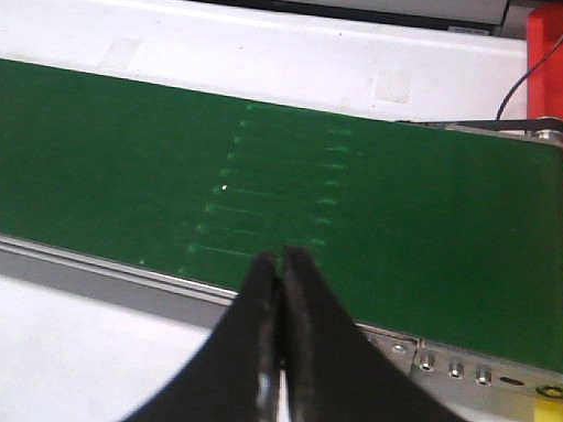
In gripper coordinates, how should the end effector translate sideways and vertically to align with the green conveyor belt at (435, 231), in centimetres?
9.0 centimetres right; 9.1 centimetres down
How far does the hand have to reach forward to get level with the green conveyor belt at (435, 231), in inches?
around 7.4 inches
